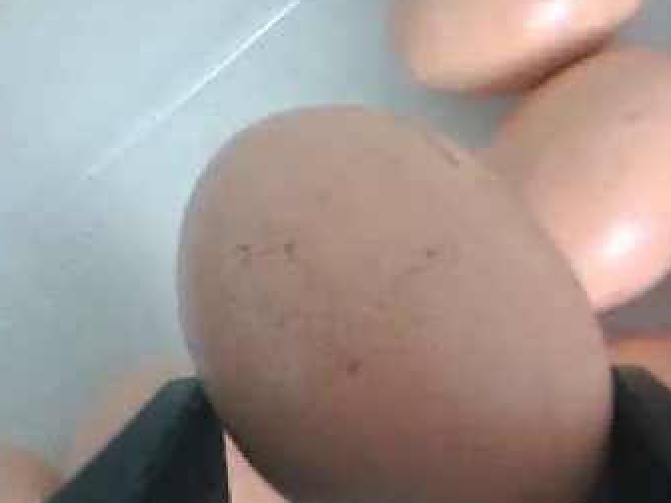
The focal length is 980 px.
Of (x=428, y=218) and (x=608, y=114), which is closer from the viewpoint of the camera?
(x=428, y=218)

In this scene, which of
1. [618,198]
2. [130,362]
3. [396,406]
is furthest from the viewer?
[130,362]

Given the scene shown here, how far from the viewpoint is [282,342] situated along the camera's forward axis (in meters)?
0.100

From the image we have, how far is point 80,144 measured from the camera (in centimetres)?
24.3

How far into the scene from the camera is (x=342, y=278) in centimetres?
9.9

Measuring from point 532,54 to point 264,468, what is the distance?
0.106 metres

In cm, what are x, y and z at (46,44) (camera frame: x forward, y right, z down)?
(24.5, -7.1, -5.1)

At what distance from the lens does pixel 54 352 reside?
243 millimetres

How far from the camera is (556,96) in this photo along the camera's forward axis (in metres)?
0.175

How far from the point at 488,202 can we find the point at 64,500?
0.051m

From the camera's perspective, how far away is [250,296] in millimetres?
103

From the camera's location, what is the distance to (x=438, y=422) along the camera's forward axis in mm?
95

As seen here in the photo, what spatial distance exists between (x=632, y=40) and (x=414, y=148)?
12.1 centimetres

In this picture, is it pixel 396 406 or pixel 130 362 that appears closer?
pixel 396 406

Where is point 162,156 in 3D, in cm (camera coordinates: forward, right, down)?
(23.7, -4.1, -2.3)

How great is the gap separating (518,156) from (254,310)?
86 mm

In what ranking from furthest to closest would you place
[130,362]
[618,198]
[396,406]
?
1. [130,362]
2. [618,198]
3. [396,406]

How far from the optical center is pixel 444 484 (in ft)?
0.314

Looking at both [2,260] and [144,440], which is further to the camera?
[2,260]

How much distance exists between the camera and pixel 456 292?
0.097 metres

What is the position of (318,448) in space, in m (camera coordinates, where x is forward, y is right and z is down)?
(0.100, -0.002, 0.019)

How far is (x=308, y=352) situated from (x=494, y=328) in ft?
0.061

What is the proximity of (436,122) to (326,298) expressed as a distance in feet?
0.424
